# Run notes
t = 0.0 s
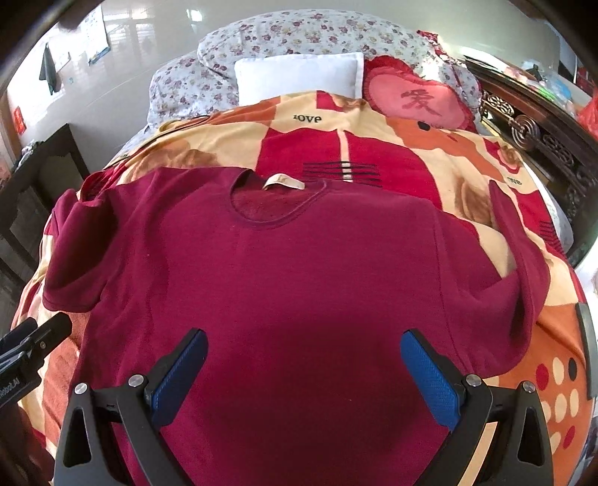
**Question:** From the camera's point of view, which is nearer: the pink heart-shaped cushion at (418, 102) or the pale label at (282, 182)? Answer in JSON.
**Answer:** {"result": "pale label"}

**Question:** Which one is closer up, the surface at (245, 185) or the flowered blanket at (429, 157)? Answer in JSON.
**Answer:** {"result": "surface at (245, 185)"}

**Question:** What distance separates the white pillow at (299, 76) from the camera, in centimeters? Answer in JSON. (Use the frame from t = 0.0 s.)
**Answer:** {"result_cm": 50.7}

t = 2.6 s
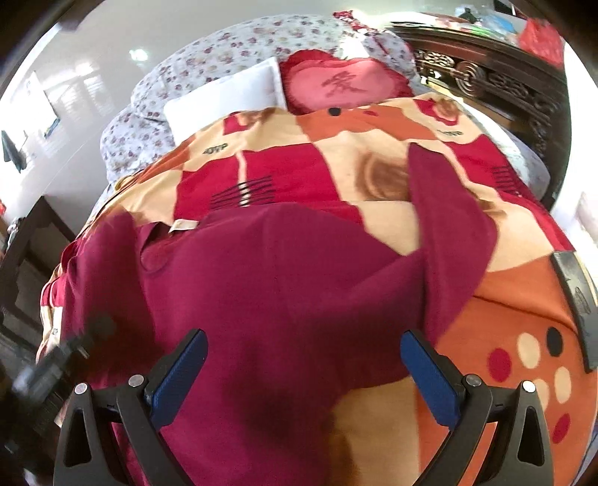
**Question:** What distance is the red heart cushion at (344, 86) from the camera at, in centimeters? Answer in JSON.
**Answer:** {"result_cm": 52.8}

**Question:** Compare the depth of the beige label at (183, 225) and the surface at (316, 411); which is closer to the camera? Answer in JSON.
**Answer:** {"result": "surface at (316, 411)"}

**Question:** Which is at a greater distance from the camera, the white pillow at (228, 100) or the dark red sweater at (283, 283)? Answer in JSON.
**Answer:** {"result": "white pillow"}

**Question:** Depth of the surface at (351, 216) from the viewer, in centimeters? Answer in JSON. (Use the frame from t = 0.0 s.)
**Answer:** {"result_cm": 18.4}

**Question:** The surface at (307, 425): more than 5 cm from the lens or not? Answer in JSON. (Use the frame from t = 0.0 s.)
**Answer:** {"result": true}

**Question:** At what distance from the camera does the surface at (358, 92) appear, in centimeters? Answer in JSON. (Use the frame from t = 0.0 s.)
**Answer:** {"result_cm": 55.6}

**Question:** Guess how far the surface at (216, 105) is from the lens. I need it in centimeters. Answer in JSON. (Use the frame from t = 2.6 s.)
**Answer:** {"result_cm": 54.2}

